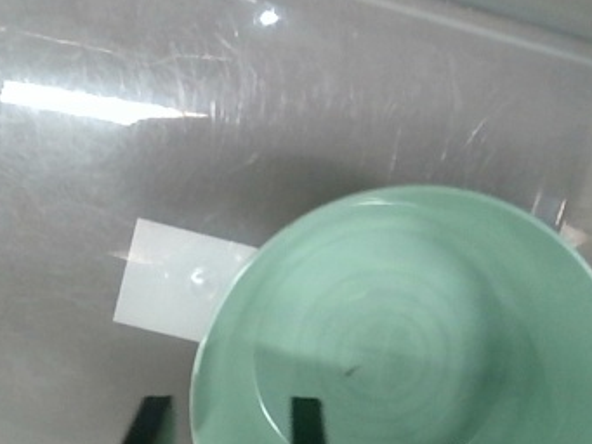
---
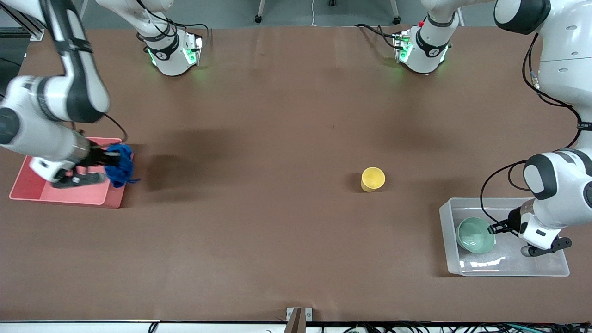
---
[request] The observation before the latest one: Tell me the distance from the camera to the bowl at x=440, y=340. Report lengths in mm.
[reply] 231 millimetres
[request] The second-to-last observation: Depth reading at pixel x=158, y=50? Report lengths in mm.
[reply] 212 millimetres
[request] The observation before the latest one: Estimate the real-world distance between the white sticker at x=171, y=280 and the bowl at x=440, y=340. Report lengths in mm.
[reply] 93 millimetres
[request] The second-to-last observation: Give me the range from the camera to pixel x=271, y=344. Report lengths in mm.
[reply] 227 millimetres
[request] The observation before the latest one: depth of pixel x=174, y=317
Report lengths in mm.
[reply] 224 millimetres
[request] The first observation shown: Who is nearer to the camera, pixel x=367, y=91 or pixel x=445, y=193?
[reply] pixel x=445, y=193
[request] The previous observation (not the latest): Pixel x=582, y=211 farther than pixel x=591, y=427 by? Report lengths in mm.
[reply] 31 millimetres
